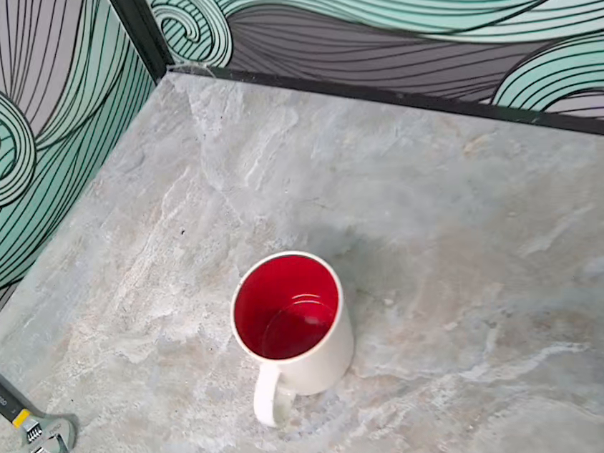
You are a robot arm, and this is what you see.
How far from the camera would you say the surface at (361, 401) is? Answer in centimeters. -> 38.1
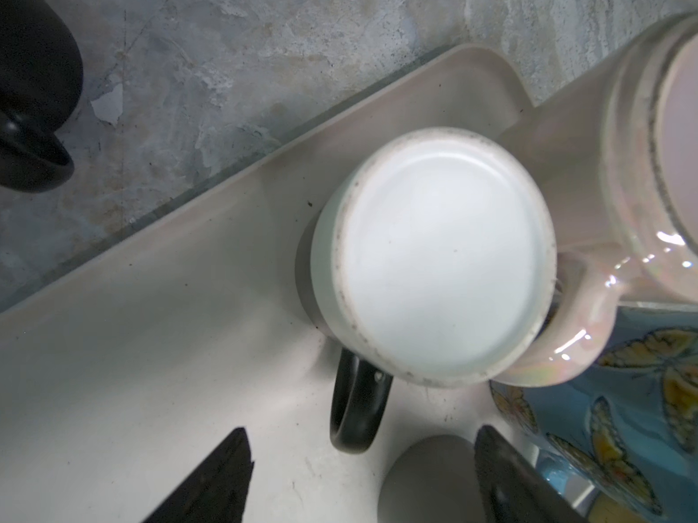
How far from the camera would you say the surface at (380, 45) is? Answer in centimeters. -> 19.4
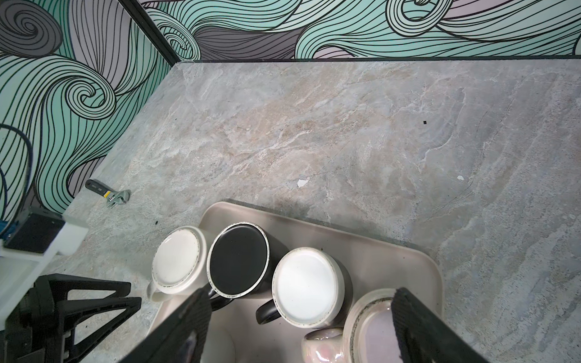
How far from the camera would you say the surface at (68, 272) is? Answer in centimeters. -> 43.8
